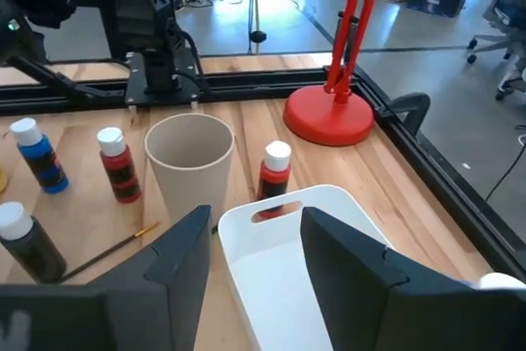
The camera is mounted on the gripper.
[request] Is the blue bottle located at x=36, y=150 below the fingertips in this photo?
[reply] No.
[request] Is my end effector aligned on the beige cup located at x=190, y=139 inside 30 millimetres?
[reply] No.
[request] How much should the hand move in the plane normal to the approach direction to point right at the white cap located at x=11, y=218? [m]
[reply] Left 0.197 metres, down 0.070 metres.
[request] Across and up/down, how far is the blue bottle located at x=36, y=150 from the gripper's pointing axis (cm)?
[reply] Left 24.1 centimetres, down 4.5 centimetres.
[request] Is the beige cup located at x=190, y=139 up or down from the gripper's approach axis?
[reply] Down.
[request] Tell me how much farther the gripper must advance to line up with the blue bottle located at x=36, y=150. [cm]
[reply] ~25.9 centimetres.
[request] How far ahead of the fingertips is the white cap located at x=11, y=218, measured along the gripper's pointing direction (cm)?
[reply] ~13.8 centimetres.
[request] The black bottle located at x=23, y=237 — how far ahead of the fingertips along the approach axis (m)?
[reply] ~0.144 metres.
